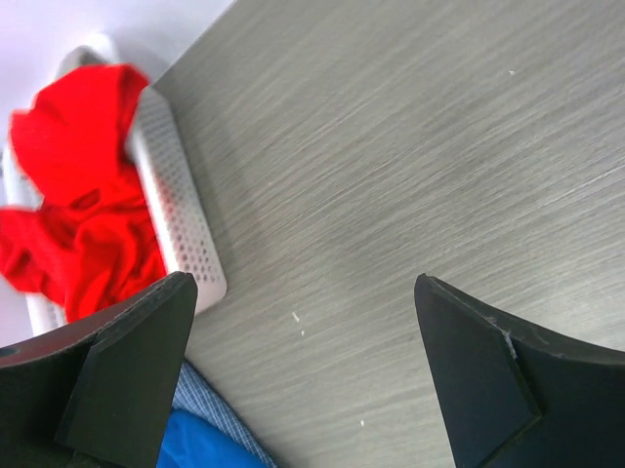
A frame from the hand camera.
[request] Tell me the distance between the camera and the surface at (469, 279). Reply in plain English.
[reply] The surface at (469, 279) has a depth from the camera of 31.6 cm.
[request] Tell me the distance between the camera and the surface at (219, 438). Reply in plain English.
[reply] The surface at (219, 438) has a depth from the camera of 40.8 cm.
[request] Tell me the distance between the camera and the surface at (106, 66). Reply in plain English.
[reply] The surface at (106, 66) has a depth from the camera of 34.6 cm.
